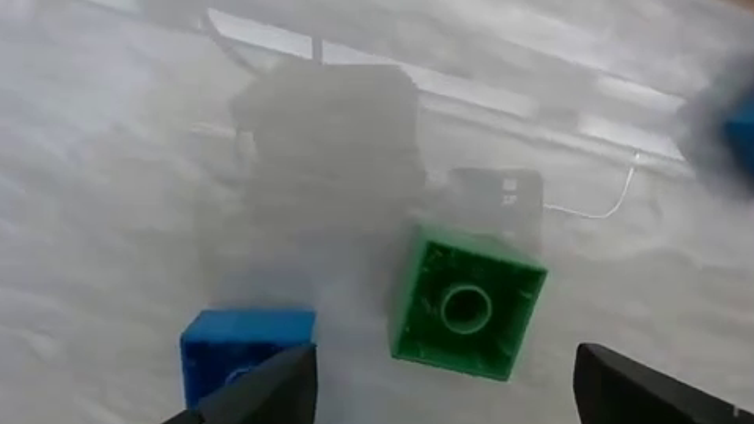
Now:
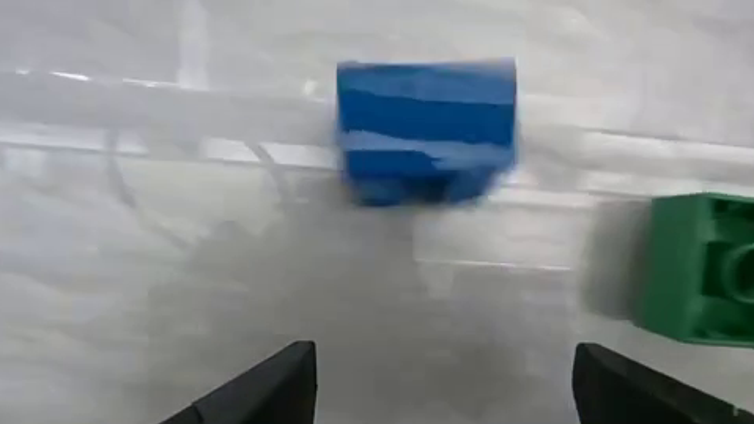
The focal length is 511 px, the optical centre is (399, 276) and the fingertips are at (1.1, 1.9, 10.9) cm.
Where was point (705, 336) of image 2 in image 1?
[417, 355]
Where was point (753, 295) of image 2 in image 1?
[462, 327]
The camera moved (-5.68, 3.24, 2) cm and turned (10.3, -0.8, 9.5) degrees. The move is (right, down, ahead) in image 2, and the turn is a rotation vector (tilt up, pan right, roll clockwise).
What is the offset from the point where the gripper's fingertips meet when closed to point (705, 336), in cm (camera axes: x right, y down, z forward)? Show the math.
Same point in image 1: (417, 355)
Lens distortion: small
Corrected for the turn = (417, 355) rotated by (-10.3, 0.8, -9.5) degrees = (446, 448)
Parallax in x = 446 - 705 = -259 px
Pixels from centre = 446 - 399 = 47 px
Depth = (focal length * move right - pixels from centre * move ahead) / parallax = (511 * (-5.68) - 47 * 2) / (-259) = (-2902.48 - 94) / (-259) = -2996.48 / (-259) = 11.6 cm
Right of the camera = (x - centre x) * depth / focal length = (705 - 399) * 11.6 / 511 = 6.9 cm
Down from the camera = (y - centre y) * depth / focal length = (336 - 276) * 11.6 / 511 = 1.4 cm
From the fingertips = (right, down, depth) - fingertips = (6.9, 1.4, 11.6) - (1.1, 1.9, 10.9) = (5.8, -0.5, 0.7) cm
If I closed now, would that point be between the fingertips? no
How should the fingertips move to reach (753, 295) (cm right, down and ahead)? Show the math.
Same point in image 1: (462, 327)
Lens distortion: small
Corrected for the turn = (462, 327) rotated by (-10.3, 0.8, -9.5) degrees = (487, 410)
Parallax in x = 487 - 753 = -266 px
Pixels from centre = 487 - 399 = 88 px
Depth = (focal length * move right - pixels from centre * move ahead) / parallax = (511 * (-5.68) - 88 * 2) / (-266) = (-2902.48 - 176) / (-266) = -3078.48 / (-266) = 11.6 cm
Right of the camera = (x - centre x) * depth / focal length = (753 - 399) * 11.6 / 511 = 8.0 cm
Down from the camera = (y - centre y) * depth / focal length = (295 - 276) * 11.6 / 511 = 0.4 cm
From the fingertips = (right, down, depth) - fingertips = (8.0, 0.4, 11.6) - (1.1, 1.9, 10.9) = (6.9, -1.5, 0.7) cm
If I closed now, would that point be between the fingertips? no
